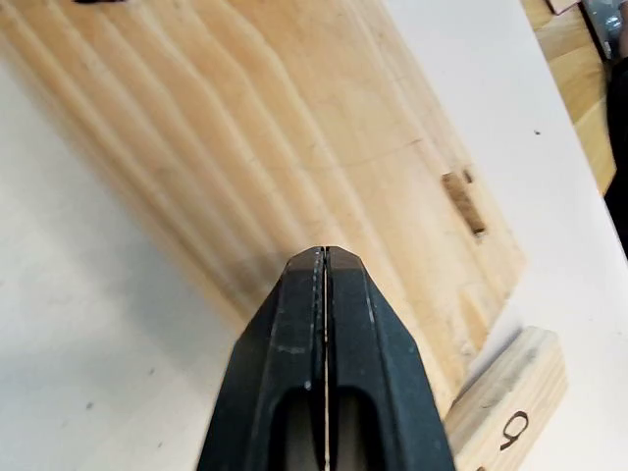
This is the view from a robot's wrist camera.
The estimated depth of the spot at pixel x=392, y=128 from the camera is 13.3 centimetres.
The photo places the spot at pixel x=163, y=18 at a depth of 9.6 centimetres.
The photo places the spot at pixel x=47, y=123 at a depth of 8.5 centimetres.
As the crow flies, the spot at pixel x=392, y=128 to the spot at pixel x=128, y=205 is 10.8 centimetres.
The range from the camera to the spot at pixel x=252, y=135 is 10.5 centimetres.
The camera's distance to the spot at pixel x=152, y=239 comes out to 9.3 centimetres.
